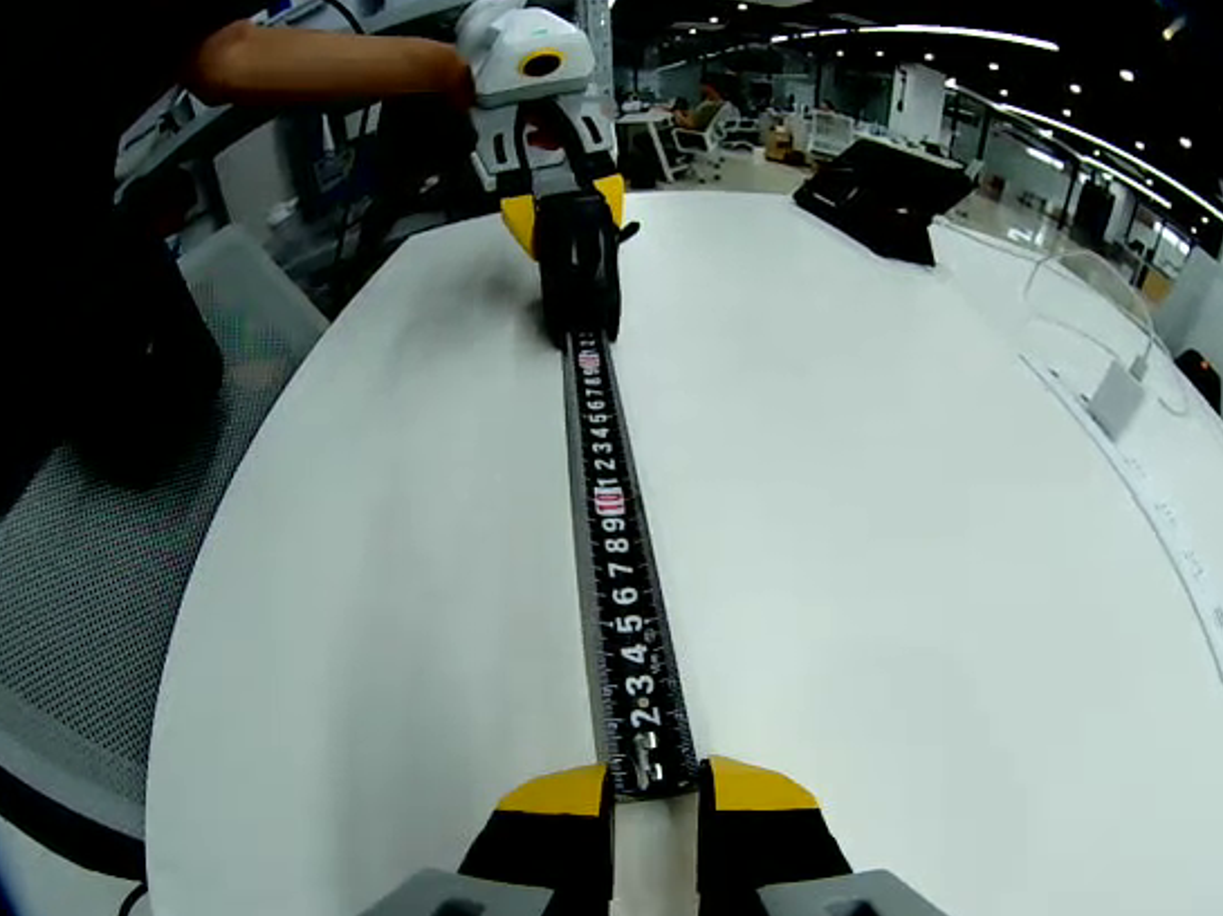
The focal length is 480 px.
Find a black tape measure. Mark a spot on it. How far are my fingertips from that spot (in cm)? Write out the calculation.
Where the fingertips would meet: at (673, 744), depth ≈ 12.5 cm
Black tape measure: at (649, 755), depth ≈ 11.5 cm
Forward = object depth - fingertip depth = 11.5 - 12.5 = -1.0 cm
Right of the fingertips ≈ -0.6 cm
Down from the fingertips ≈ -0.2 cm
Total distance = √(forward² + right² + down²) = √((-1.0)² + (-0.6)² + (-0.2)²) = 1.2 cm
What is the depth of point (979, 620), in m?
0.153
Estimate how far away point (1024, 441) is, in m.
0.217
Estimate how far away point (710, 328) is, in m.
0.273
